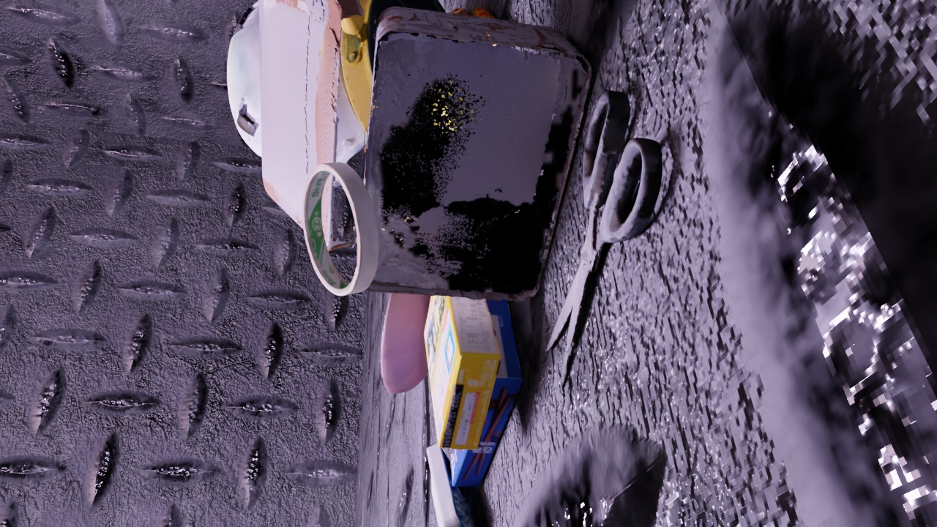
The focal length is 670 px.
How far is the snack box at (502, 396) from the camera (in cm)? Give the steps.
Opposite edges: (507, 301), (459, 486)
Real size ≈ 15.9 cm
Apparent size = √((507 − 459)² + (486 − 301)²) = 191 px
Depth = focal length × real size / apparent size = 670 × 15.9 / 191 = 55.8 cm
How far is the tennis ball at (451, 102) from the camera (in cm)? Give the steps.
Opposite edges: (453, 78), (453, 133)
Real size ≈ 5.5 cm
Apparent size = 133 − 78 = 55 px
Depth = focal length × real size / apparent size = 670 × 5.5 / 55 = 67.0 cm
